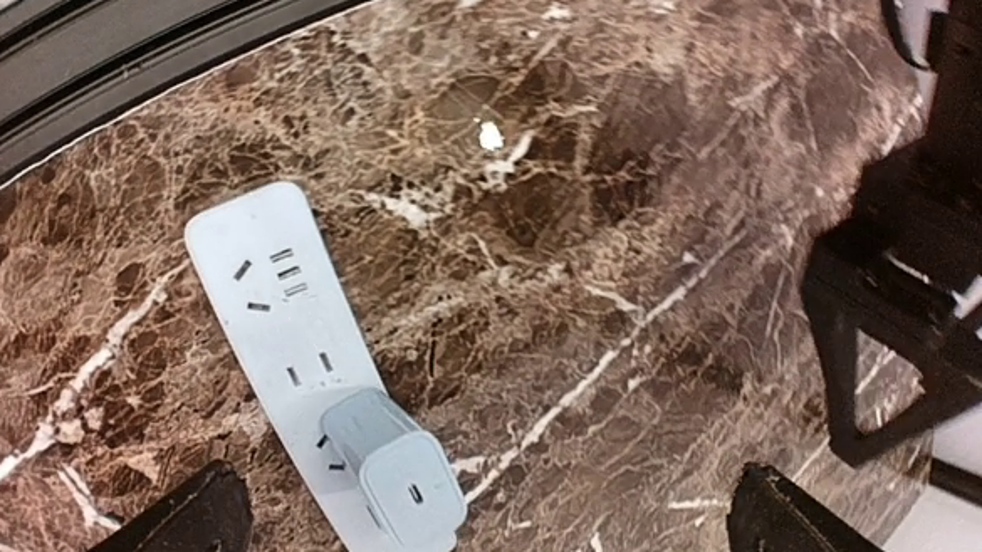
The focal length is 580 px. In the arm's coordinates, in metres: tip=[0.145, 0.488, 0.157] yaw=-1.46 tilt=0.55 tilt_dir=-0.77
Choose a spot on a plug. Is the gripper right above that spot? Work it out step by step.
Plug: pixel (398, 462)
Spot straight below the gripper: (356, 329)
Gap right in the image ≈ 0.001 m
Gap up in the image ≈ -0.028 m
Image right, in the arm's axes = (cos(yaw), sin(yaw)) = (cos(-1.46), sin(-1.46)) = (0.111, -0.994)
Image up, in the arm's axes = (-sin(yaw), cos(yaw)) = (0.994, 0.111)
Move = gap right × image right + gap up × image up = 0.001 × (0.111, -0.994) + (-0.028) × (0.994, 0.111) = (-0.028, -0.004) m
New position = tip + move = (0.145, 0.488) + (-0.028, -0.004) = (0.117, 0.484) m
Distance to move = √((-0.028)² + (-0.004)²) = 0.028 m
Lined up (within 0.02 m)? 0.028 ≥ 0.02, so no
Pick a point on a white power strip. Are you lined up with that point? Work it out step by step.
White power strip: pixel (257, 250)
Spot straight below the gripper: (356, 329)
Gap right in the image ≈ -0.033 m
Gap up in the image ≈ 0.030 m
Image right, in the arm's axes = (cos(yaw), sin(yaw)) = (cos(-1.46), sin(-1.46)) = (0.111, -0.994)
Image up, in the arm's axes = (-sin(yaw), cos(yaw)) = (0.994, 0.111)
Move = gap right × image right + gap up × image up = -0.033 × (0.111, -0.994) + 0.030 × (0.994, 0.111) = (0.026, 0.036) m
New position = tip + move = (0.145, 0.488) + (0.026, 0.036) = (0.171, 0.524) m
Distance to move = √(0.026² + 0.036²) = 0.044 m
Lined up (within 0.02 m)? 0.044 ≥ 0.02, so no
